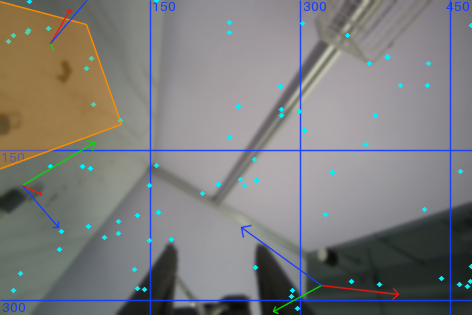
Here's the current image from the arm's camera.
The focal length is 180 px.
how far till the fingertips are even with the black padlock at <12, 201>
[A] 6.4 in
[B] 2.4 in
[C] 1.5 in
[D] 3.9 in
A
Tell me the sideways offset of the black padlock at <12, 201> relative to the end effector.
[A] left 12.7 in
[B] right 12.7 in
A
